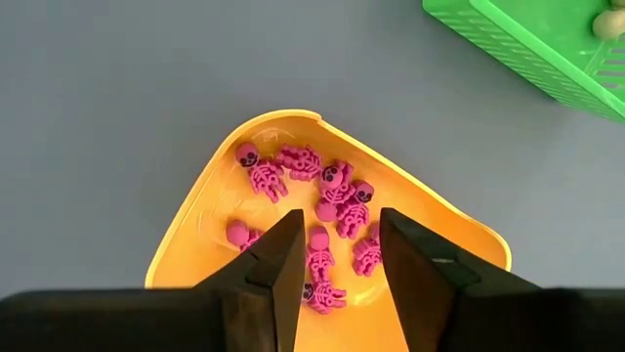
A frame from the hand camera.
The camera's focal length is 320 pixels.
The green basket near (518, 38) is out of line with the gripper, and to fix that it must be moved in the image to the left.
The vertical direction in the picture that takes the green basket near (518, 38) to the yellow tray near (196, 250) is down.
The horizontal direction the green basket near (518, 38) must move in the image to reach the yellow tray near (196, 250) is left.
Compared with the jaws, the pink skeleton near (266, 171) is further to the left in the image.
